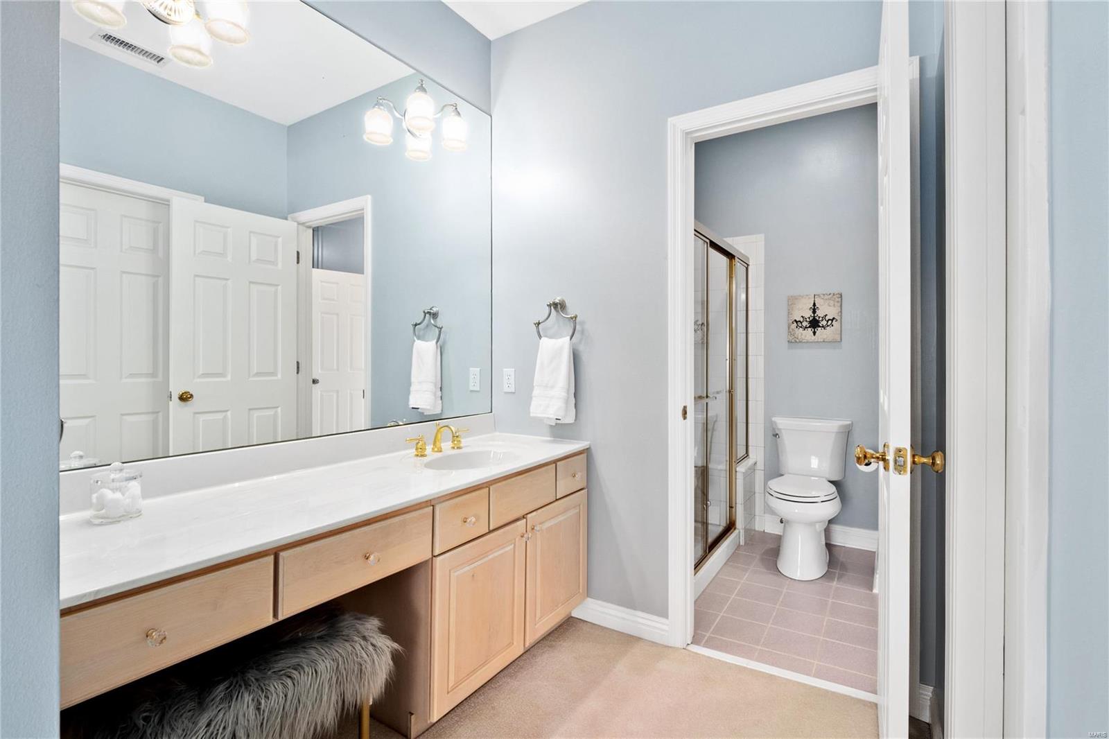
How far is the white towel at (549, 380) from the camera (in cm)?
220.1
